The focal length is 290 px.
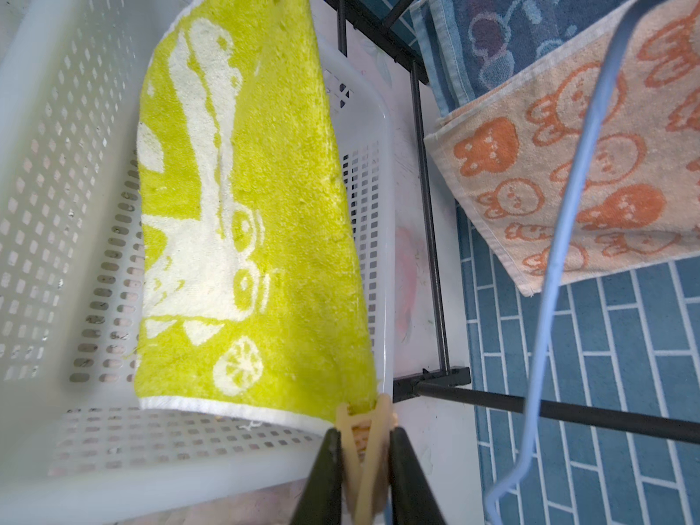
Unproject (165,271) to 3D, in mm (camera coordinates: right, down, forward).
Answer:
(-135, 6, 219)

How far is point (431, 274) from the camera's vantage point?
1.720 ft

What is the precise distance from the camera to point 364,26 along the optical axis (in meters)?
0.518

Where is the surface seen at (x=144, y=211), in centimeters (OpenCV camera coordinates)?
(-15.8, -3.6, 23.3)

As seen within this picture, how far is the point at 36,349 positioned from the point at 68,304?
36mm

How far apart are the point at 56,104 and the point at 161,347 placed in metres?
0.141

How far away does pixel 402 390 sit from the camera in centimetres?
39.9

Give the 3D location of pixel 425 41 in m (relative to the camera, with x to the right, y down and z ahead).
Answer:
(0.095, -0.257, 0.373)

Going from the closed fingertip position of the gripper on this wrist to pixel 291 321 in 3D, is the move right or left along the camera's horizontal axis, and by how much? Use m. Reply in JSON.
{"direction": "left", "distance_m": 0.038}

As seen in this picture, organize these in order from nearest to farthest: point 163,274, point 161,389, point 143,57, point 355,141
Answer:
1. point 161,389
2. point 163,274
3. point 143,57
4. point 355,141

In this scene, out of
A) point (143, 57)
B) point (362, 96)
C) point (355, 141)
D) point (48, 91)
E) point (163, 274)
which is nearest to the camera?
point (48, 91)

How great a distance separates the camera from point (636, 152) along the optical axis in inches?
9.53

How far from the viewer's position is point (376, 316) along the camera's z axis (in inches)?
11.16

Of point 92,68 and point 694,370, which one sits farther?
point 694,370

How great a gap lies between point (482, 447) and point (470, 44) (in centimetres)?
59.5

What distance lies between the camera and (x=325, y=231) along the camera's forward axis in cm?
13.5

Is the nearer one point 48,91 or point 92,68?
point 48,91

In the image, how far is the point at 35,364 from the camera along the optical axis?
0.184 metres

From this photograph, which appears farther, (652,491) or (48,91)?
(652,491)

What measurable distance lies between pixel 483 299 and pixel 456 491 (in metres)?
0.320

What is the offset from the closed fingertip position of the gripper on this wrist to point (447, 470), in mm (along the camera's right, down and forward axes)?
(152, 256, 363)

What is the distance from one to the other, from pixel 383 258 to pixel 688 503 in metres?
0.484

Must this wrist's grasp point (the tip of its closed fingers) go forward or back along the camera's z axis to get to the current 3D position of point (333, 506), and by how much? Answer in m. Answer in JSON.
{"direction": "back", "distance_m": 0.035}

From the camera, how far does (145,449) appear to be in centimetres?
16.5

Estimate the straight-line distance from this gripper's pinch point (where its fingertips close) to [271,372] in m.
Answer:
0.102

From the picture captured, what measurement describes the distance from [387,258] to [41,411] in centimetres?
26.7

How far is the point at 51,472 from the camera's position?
0.134 meters
